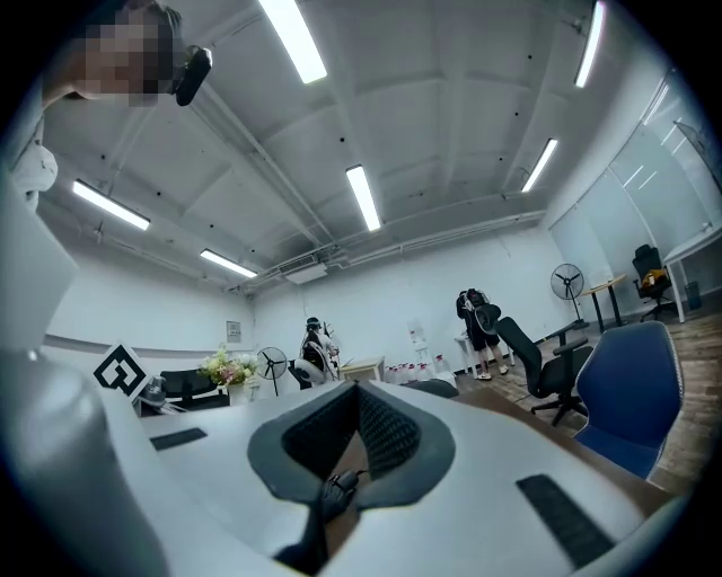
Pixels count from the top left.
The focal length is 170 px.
i need the depth for the surface at column 220, row 330
Report lengths in feet. A rough figure will do.
10

Give me the depth of the surface at column 371, row 331. Report lengths in feet. A rough figure will do.
11

Would the surface at column 431, row 258 be more than 20 feet from the camera in this shot?
No

depth from camera for the surface at column 425, row 182
Report lengths in feet. A rough figure will do.
9

dist the surface at column 256, row 263 to the surface at column 431, row 258 in feet? A rough figure will do.
12

What is the depth value of the surface at column 214, row 290 in feet? A rough figure will do.
11

distance camera the surface at column 387, row 294
Report lengths in feet. A rough figure will do.
11

